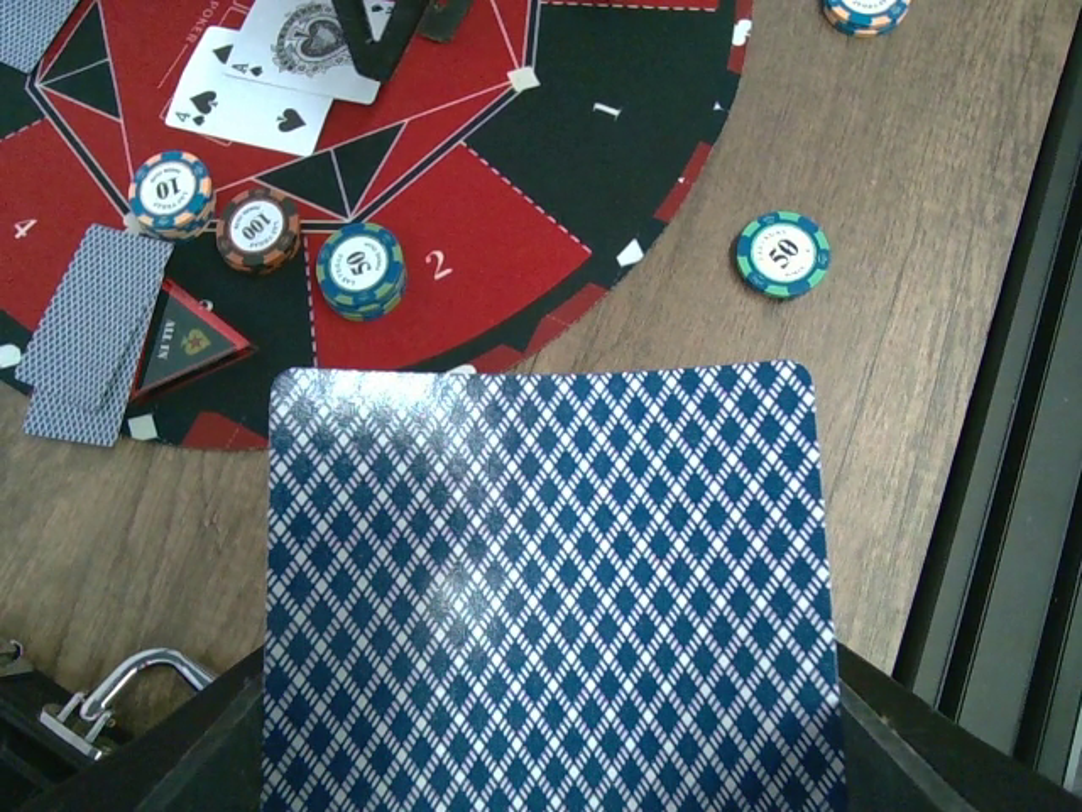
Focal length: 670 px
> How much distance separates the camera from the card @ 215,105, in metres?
0.337 metres
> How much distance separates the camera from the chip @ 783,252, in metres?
0.290 metres
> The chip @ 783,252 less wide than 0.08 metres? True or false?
true
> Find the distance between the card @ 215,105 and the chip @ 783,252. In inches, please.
11.5 inches
